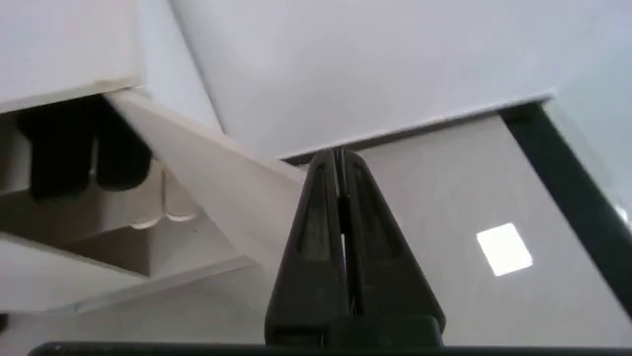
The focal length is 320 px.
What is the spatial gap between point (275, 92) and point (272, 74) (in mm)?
65

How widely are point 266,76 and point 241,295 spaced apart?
2.219 feet

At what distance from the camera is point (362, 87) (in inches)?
36.20

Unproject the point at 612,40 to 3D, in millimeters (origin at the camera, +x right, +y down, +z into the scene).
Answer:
(850, -391, 915)

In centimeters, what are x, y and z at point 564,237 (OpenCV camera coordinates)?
(79.8, 19.4, 102.3)

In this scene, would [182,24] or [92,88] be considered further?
[182,24]

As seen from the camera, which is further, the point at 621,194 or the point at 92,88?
the point at 621,194

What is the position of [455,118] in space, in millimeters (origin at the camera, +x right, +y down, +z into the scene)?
(511, -214, 1167)

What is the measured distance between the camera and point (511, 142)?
116.4cm

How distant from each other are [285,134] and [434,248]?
593mm

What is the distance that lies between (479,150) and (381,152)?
35.2 centimetres

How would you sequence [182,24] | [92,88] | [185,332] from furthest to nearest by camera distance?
[185,332] > [182,24] > [92,88]

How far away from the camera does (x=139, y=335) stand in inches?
38.18

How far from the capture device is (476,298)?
947 mm

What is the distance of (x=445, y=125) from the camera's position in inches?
46.63

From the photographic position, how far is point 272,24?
675 millimetres

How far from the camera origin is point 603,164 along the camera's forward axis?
3.659ft

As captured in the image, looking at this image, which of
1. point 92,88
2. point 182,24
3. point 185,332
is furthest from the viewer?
point 185,332

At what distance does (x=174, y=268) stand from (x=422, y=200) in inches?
31.80

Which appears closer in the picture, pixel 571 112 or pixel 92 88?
pixel 92 88

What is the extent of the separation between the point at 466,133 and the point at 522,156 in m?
0.207

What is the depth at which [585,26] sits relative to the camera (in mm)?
894

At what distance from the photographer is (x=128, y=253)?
0.922m
